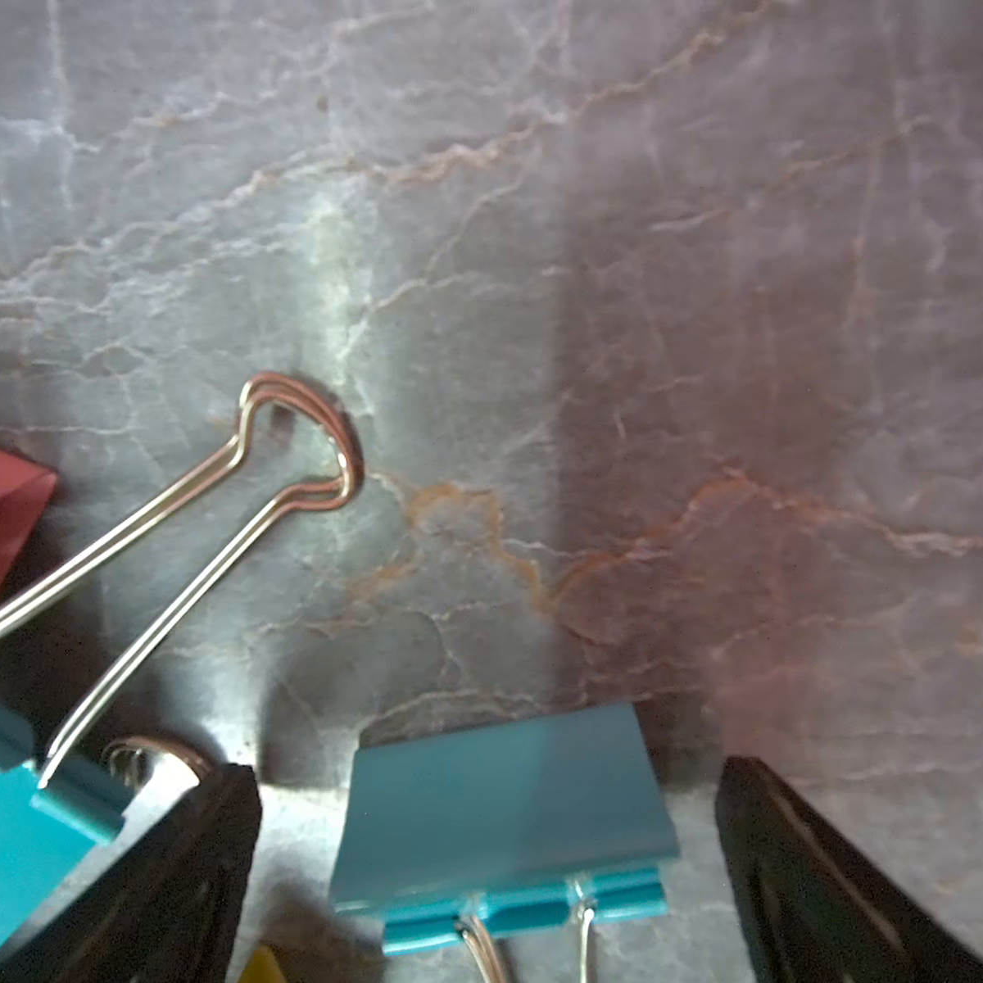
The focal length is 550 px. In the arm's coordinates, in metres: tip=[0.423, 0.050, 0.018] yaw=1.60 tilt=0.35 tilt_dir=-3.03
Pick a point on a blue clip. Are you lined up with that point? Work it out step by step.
Blue clip: at (509, 824)
Spot straight below the gripper: (483, 800)
Offset right in the picture ≈ 0.004 m
Offset up in the picture ≈ 0.003 m
Picture right, in the arm's axes = (cos(yaw), sin(yaw)) = (cos(1.60), sin(1.60)) = (-0.029, 1.000)
Picture up, in the arm's axes = (-sin(yaw), cos(yaw)) = (-1.000, -0.029)
Move = offset right × picture right + offset up × picture up = 0.004 × (-0.029, 1.000) + 0.003 × (-1.000, -0.029) = (-0.003, 0.004) m
New position = tip + move = (0.423, 0.050) + (-0.003, 0.004) = (0.420, 0.054) m
Distance to move = √((-0.003)² + 0.004²) = 0.005 m
Lined up (within 0.02 m)? 0.005 < 0.02, so yes
